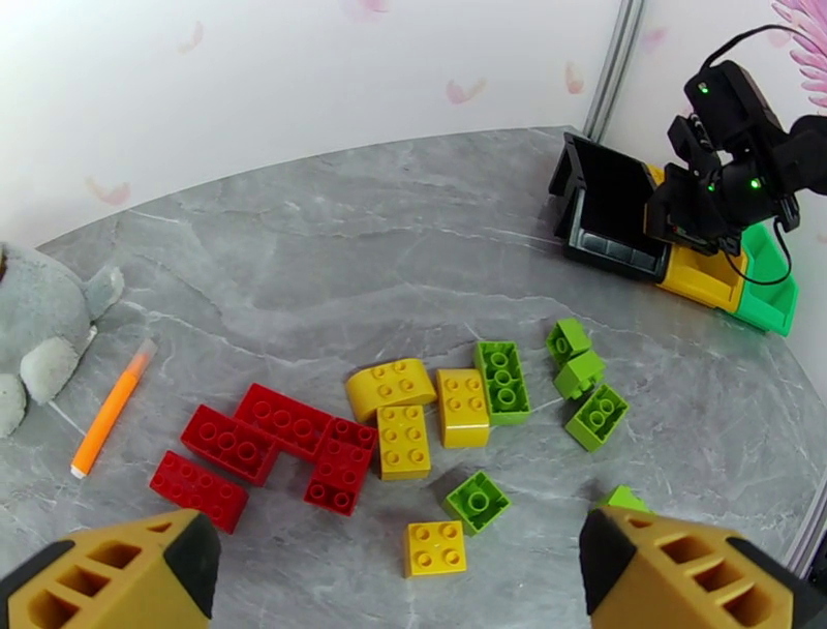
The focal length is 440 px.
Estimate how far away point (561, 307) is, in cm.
40.0
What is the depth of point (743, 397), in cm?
35.2
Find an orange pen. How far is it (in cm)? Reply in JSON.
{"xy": [90, 448], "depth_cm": 25.3}
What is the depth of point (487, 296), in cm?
39.9
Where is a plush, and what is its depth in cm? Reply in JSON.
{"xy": [50, 308], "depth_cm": 25.7}
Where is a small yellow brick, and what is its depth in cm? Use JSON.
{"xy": [403, 438], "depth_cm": 28.5}
